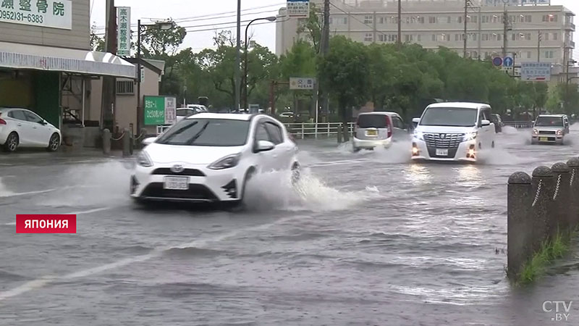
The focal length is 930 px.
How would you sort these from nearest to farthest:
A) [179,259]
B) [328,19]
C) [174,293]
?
1. [174,293]
2. [179,259]
3. [328,19]

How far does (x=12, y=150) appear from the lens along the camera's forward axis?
95.3ft

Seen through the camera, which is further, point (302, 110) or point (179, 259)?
point (302, 110)

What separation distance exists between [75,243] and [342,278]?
342 cm

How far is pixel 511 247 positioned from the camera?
29.5 feet

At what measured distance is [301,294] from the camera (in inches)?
322

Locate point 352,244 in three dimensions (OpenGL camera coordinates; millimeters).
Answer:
(751, -977, -11180)

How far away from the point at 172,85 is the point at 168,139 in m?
62.4

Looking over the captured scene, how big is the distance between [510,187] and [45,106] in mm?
27541

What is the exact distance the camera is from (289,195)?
50.8ft

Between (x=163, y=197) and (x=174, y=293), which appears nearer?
(x=174, y=293)

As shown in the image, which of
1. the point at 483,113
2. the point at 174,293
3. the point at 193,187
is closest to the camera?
the point at 174,293

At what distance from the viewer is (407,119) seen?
64.3 meters

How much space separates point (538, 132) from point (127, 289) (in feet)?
141

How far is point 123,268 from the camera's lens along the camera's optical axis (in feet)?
30.2

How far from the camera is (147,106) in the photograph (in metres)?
38.3

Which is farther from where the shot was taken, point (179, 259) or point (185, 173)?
point (185, 173)

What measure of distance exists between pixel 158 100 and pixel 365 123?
8.78m

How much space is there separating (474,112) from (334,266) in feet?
64.8

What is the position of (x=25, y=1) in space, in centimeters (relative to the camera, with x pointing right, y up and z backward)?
(-897, 550, -3169)

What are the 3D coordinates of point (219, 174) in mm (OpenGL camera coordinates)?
(-1029, -165, -13727)

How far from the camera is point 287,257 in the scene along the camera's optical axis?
33.3 ft

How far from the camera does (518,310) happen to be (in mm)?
7723
